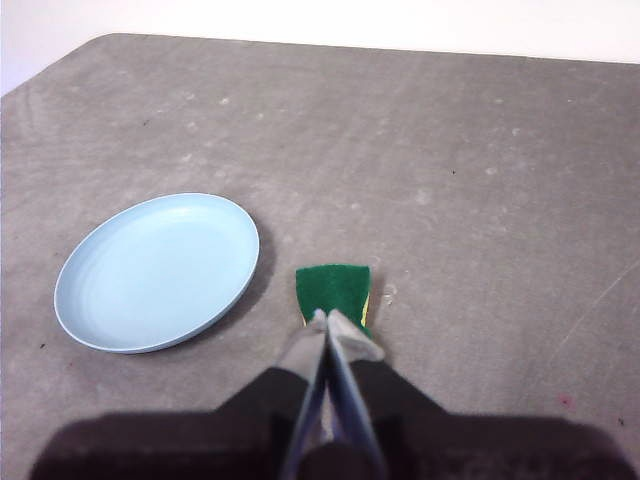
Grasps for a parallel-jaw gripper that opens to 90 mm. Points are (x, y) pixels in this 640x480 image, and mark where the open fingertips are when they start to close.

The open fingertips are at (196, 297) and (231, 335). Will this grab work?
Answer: Yes

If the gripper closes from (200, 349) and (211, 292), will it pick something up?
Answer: No

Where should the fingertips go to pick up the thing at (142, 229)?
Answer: [[185, 298], [225, 344]]

